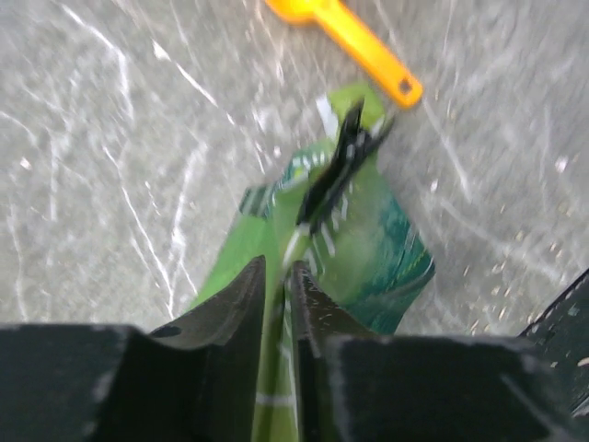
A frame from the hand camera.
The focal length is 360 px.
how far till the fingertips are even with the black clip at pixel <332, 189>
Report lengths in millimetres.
Around 55 mm

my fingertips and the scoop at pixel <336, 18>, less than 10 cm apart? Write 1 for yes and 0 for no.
0

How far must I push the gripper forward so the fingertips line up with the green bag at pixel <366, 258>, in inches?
Around 1.2 in

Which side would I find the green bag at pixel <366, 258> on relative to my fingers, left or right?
Right

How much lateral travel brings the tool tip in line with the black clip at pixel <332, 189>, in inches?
Right: 1.0 in

